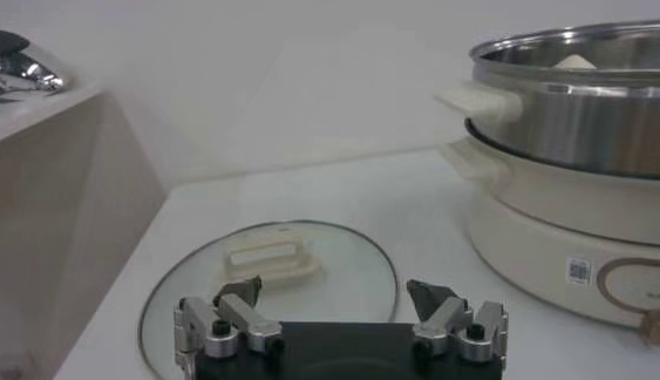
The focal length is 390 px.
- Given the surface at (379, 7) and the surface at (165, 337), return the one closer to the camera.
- The surface at (165, 337)
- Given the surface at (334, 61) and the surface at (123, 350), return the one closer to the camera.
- The surface at (123, 350)
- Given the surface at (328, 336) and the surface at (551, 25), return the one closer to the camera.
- The surface at (328, 336)
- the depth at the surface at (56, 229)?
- 75.6 centimetres
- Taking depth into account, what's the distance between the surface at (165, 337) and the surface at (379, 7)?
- 56.2 centimetres
